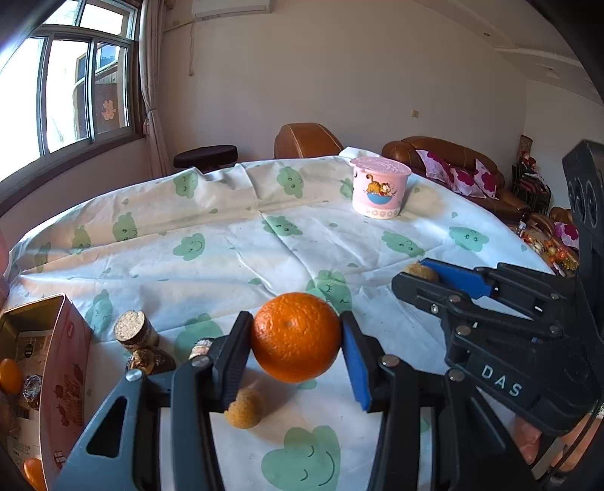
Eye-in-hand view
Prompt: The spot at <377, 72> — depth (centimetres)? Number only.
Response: 175.8

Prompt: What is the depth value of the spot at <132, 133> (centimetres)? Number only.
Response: 147.6

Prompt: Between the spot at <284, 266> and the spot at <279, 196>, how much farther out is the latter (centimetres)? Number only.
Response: 12.4

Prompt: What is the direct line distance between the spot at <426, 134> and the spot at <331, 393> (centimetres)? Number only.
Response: 304.3

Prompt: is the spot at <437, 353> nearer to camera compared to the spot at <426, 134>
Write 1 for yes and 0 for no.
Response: 1

